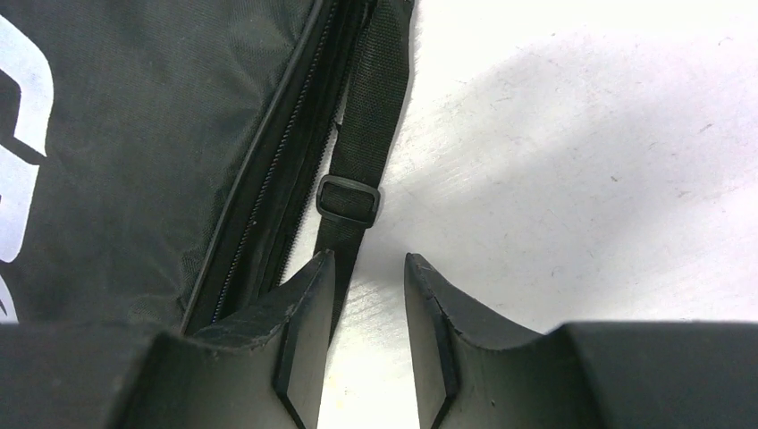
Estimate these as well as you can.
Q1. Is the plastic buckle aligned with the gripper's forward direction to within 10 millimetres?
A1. no

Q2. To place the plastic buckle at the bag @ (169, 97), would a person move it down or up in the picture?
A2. up

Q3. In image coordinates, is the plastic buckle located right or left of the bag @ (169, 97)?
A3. right

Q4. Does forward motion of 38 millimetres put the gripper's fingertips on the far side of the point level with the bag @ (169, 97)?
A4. yes

